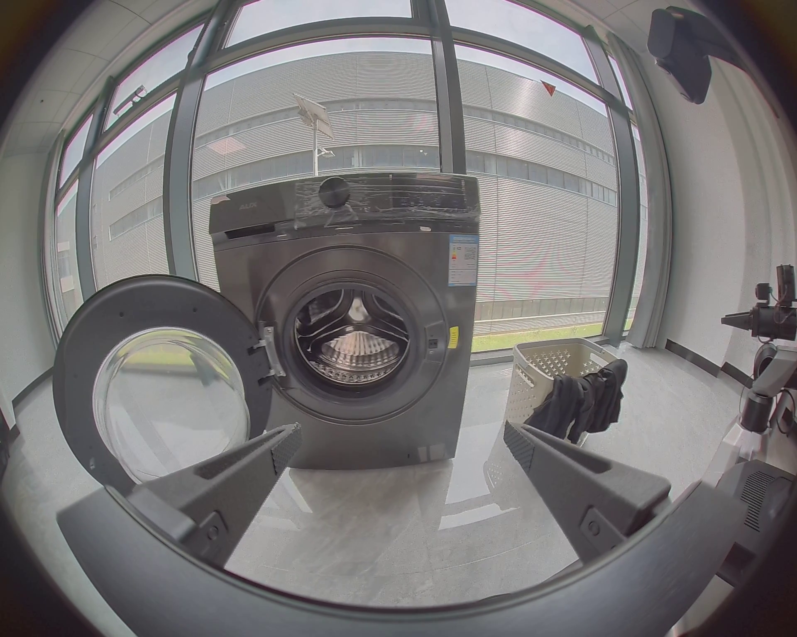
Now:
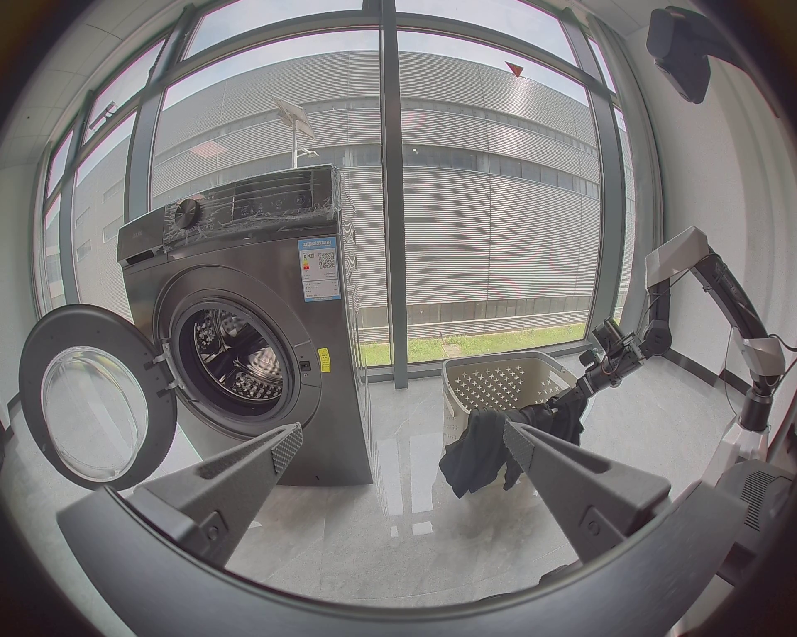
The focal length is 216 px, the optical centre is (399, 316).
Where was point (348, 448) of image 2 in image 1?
[446, 422]
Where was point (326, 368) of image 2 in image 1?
[453, 345]
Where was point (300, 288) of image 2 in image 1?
[446, 275]
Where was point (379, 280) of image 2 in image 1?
hidden
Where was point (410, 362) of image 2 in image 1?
hidden
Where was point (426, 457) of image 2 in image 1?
[491, 433]
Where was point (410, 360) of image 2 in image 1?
hidden
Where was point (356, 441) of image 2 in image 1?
[456, 413]
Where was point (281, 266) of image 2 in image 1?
[431, 255]
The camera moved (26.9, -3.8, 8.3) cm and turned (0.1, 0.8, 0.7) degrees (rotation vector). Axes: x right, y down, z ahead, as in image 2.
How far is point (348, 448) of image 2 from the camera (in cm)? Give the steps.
Same point in image 1: (446, 422)
Lens distortion: too large to triangulate
Estimated depth ≈ 50.9 cm
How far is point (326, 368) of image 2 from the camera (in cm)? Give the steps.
Same point in image 1: (453, 345)
Lens distortion: small
With the camera's turn undone = (453, 345) rotated by (-0.1, -0.8, -0.7) degrees = (450, 345)
Parallax in x = 450 − 326 = 124 px
Pixels from centre = 450 − 399 = 51 px
Depth = (focal length × move right − pixels from centre × move ahead) ÷ parallax = (216 × 26.9 − 51 × 8.3) ÷ 124 = (5810.4 − 423.3) ÷ 124 = 5387.1 ÷ 124 = 43.4 cm
